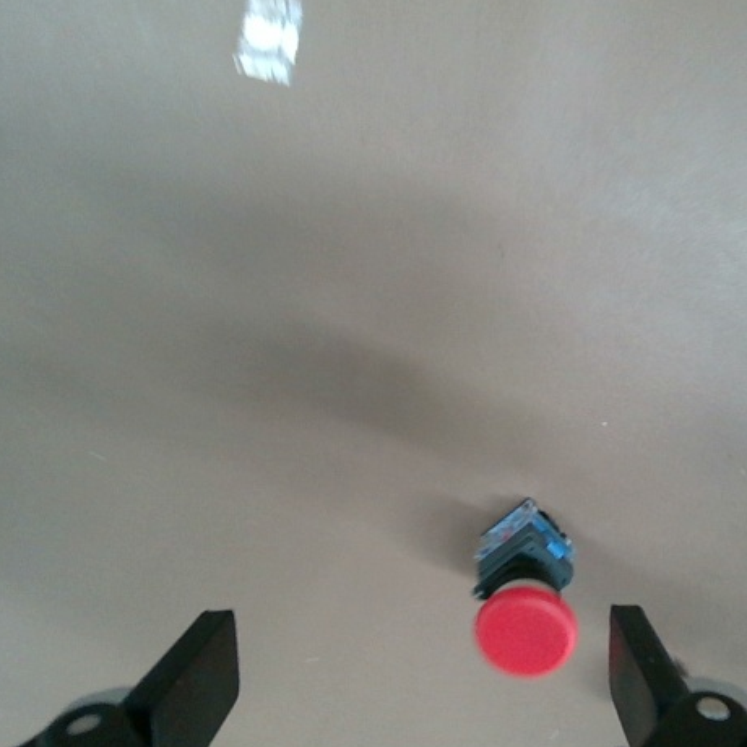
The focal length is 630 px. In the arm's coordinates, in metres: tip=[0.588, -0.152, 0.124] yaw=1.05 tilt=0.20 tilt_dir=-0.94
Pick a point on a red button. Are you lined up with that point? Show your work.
Red button: at (526, 630)
Spot straight below the gripper: (467, 438)
Gap right in the image ≈ 0.027 m
Gap up in the image ≈ -0.049 m
Image right, in the arm's axes = (cos(yaw), sin(yaw)) = (cos(1.05), sin(1.05)) = (0.498, 0.867)
Image up, in the arm's axes = (-sin(yaw), cos(yaw)) = (-0.867, 0.498)
Move = gap right × image right + gap up × image up = 0.027 × (0.498, 0.867) + (-0.049) × (-0.867, 0.498) = (0.056, -0.001) m
Target = tip + move = (0.588, -0.152) + (0.056, -0.001) = (0.644, -0.153) m
Length of the move = √(0.056² + (-0.001)²) = 0.056 m
Lined up (within 0.02 m)? 0.056 ≥ 0.02, so no
